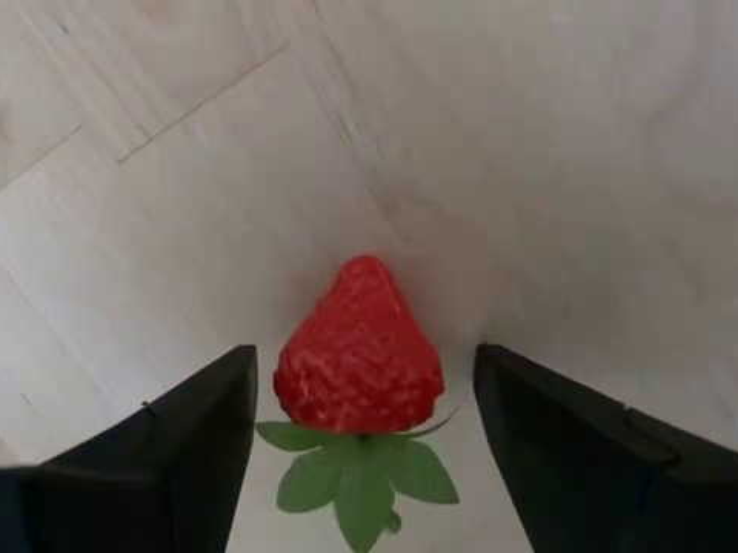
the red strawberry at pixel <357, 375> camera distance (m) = 0.093
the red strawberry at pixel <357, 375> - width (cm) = 3.1
